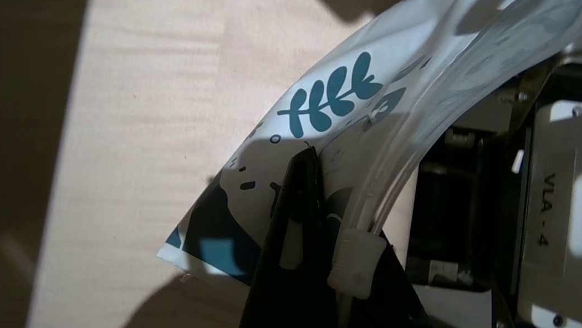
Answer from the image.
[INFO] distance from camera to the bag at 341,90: 0.139m.
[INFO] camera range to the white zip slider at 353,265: 0.073m.
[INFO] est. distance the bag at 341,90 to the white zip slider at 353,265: 0.082m.
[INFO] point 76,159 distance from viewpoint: 0.193m.
